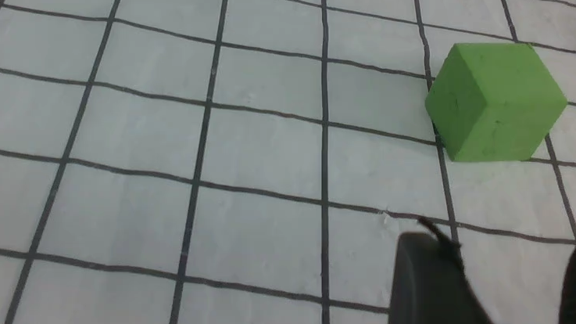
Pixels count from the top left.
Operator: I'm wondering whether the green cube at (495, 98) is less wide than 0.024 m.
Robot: no
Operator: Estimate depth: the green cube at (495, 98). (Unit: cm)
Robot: 26.8
